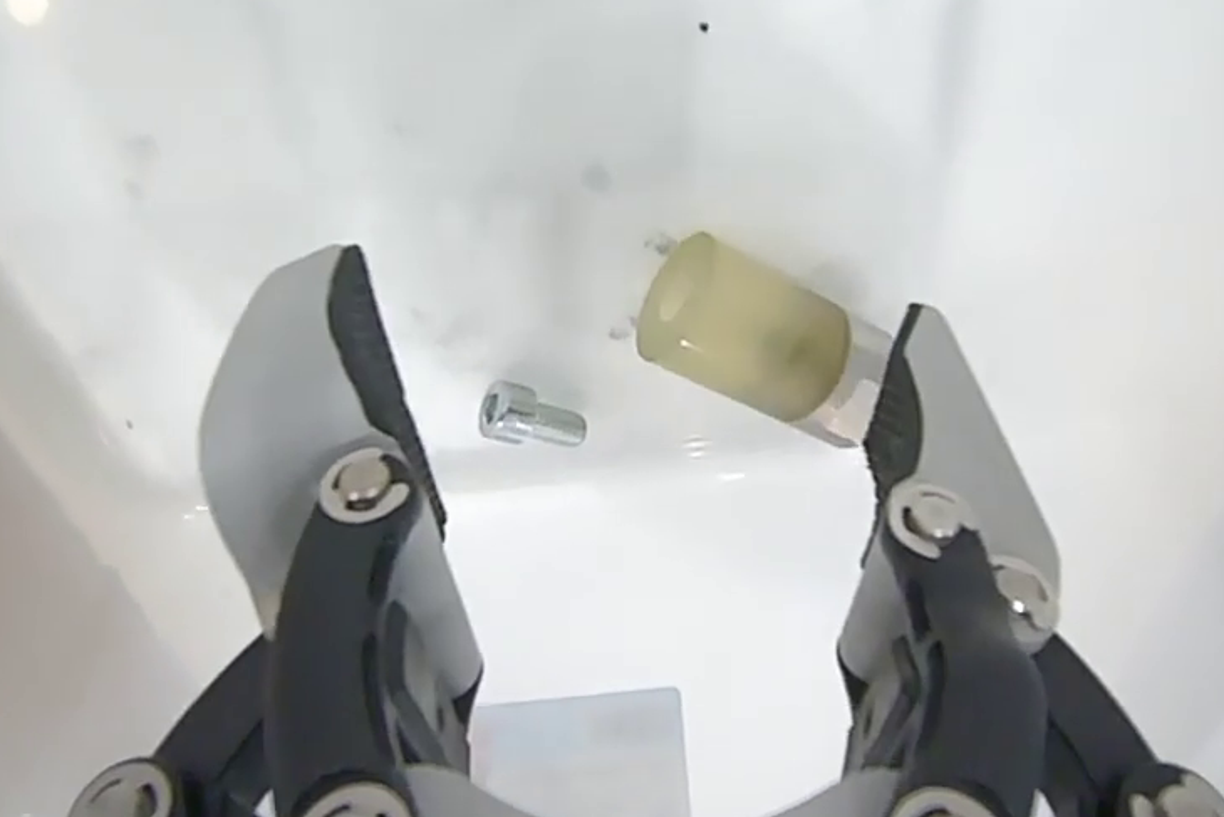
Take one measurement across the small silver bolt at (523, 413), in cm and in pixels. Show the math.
True size: about 2.2 cm
Endpoints: (480, 411), (582, 417)
Size in the image = sqrt((582 - 480)^2 + (417 - 411)^2) = 102 px
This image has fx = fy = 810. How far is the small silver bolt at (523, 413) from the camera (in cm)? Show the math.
Depth = focal length * true size / size in the image = 810 * 2.2 / 102 = 17.5 cm
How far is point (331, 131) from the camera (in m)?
0.134
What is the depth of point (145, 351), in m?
0.160
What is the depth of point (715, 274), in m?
0.138
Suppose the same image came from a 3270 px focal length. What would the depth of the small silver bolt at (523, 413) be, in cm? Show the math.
Depth = focal length * true size / size in the image = 3270 * 2.2 / 102 = 70.5 cm
